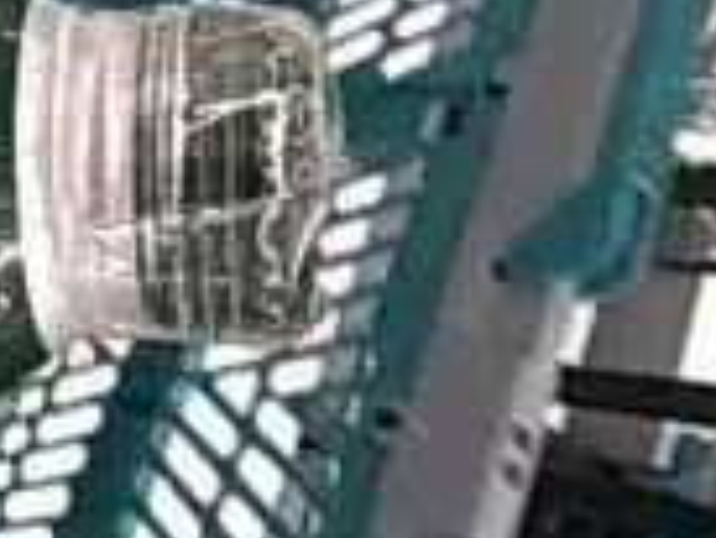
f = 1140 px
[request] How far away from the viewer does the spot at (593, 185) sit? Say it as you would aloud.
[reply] Twenty-seven centimetres
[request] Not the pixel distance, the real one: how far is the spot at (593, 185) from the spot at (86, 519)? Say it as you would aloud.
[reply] Eighteen centimetres
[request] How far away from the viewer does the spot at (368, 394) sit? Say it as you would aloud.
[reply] Twenty-eight centimetres
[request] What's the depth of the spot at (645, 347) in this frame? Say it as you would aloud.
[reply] Two hundred twenty-four centimetres
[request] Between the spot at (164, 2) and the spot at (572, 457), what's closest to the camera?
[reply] The spot at (164, 2)
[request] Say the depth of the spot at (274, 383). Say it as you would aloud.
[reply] Thirty-one centimetres
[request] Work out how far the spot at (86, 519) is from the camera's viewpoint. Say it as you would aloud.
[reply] Thirty-four centimetres
